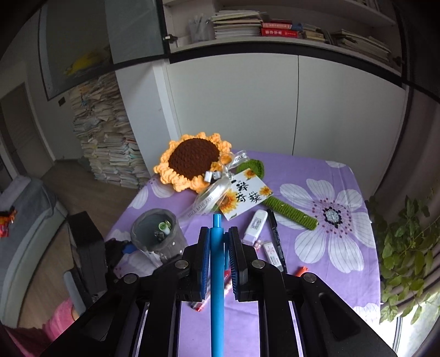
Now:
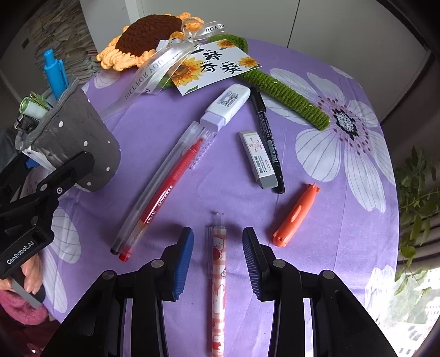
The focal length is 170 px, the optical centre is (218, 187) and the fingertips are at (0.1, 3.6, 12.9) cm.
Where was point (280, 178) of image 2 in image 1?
[284, 267]
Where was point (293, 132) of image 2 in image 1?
[294, 236]
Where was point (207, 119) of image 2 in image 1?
[245, 238]
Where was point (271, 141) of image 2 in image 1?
[279, 246]
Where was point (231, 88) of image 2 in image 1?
[256, 214]
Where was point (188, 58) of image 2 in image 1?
[228, 190]
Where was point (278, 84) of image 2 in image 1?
[284, 206]
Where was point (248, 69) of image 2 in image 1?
[265, 197]
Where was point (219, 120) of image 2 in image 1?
[252, 239]
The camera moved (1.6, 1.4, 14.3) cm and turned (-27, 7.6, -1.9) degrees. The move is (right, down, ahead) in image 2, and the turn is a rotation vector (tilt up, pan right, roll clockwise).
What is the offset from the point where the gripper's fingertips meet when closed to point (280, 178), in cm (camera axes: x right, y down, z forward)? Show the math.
Same point in image 1: (284, 267)
Lens distortion: too large to triangulate
Depth ~ 14.1 cm
Right of the camera ~ 5.4 cm
Down from the camera ~ -0.8 cm
From the fingertips = (right, down, depth) - fingertips = (5.4, -0.8, 14.1) - (0.1, 3.6, 12.9) = (5.3, -4.4, 1.2) cm
Between the fingers? no
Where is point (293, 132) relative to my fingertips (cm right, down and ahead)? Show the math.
Same point in image 1: (294, 236)
Lens distortion: too large to triangulate
Depth ~ 17.0 cm
Right of the camera ~ 8.4 cm
Down from the camera ~ -6.2 cm
From the fingertips = (right, down, depth) - fingertips = (8.4, -6.2, 17.0) - (0.1, 3.6, 12.9) = (8.3, -9.8, 4.1) cm
Between the fingers? no
